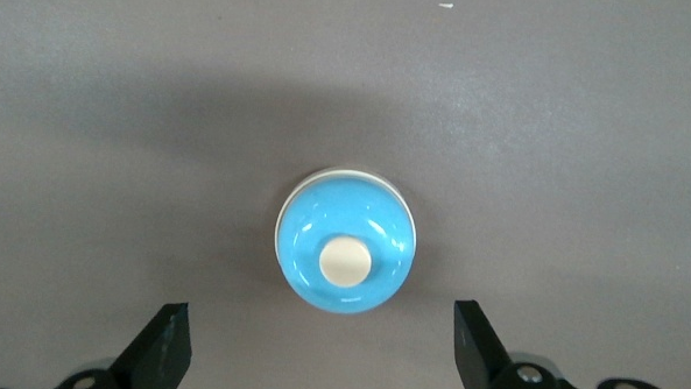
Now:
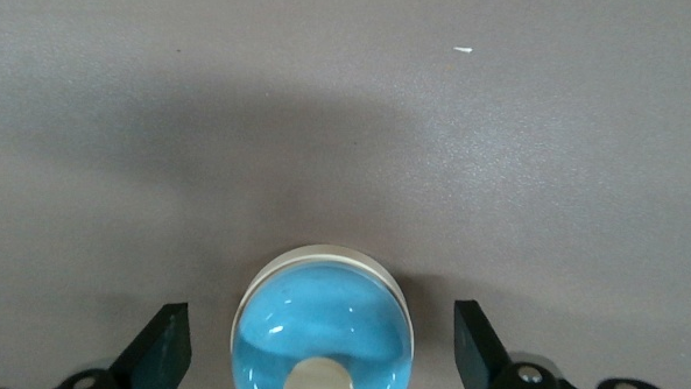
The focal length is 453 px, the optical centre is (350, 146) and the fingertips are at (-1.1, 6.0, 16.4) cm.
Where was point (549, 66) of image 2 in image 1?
[516, 15]
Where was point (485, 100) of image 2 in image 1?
[465, 45]
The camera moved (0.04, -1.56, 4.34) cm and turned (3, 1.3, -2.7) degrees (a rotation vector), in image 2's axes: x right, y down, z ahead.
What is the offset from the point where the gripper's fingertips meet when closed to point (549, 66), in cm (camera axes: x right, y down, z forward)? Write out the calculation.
Same point in image 1: (516, 15)
Lens distortion: small
Corrected for the turn = (516, 15) rotated by (-3, -1.3, 2.7) degrees = (508, 49)
Parallax in x = 508 − 549 = -41 px
Pixels from centre = 508 − 350 = 158 px
Depth = (focal length × move right − pixels from centre × move ahead) ÷ parallax = (453 × 0.04 − 158 × 4.34) ÷ (-41) = (18.12 − 685.72) ÷ (-41) = -667.6 ÷ (-41) = 16.3 cm
Right of the camera = (x − centre x) × depth ÷ focal length = (549 − 350) × 16.3 ÷ 453 = 7.2 cm
Down from the camera = (y − centre y) × depth ÷ focal length = (66 − 146) × 16.3 ÷ 453 = -2.9 cm
From the fingertips = (right, down, depth) − fingertips = (7.2, -2.9, 16.3) − (-1.1, 6.0, 16.4) = (8.3, -8.9, -0.1) cm
Would closing now pinch that exact spot? no
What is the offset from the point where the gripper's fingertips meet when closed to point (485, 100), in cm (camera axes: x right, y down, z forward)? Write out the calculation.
Same point in image 1: (465, 45)
Lens distortion: small
Corrected for the turn = (465, 45) rotated by (-3, -1.3, 2.7) degrees = (457, 75)
Parallax in x = 457 − 485 = -28 px
Pixels from centre = 457 − 350 = 107 px
Depth = (focal length × move right − pixels from centre × move ahead) ÷ parallax = (453 × 0.04 − 107 × 4.34) ÷ (-28) = (18.12 − 464.38) ÷ (-28) = -446.26 ÷ (-28) = 15.9 cm
Right of the camera = (x − centre x) × depth ÷ focal length = (485 − 350) × 15.9 ÷ 453 = 4.7 cm
Down from the camera = (y − centre y) × depth ÷ focal length = (100 − 146) × 15.9 ÷ 453 = -1.6 cm
From the fingertips = (right, down, depth) − fingertips = (4.7, -1.6, 15.9) − (-1.1, 6.0, 16.4) = (5.8, -7.6, -0.5) cm
Would closing now pinch that exact spot? no
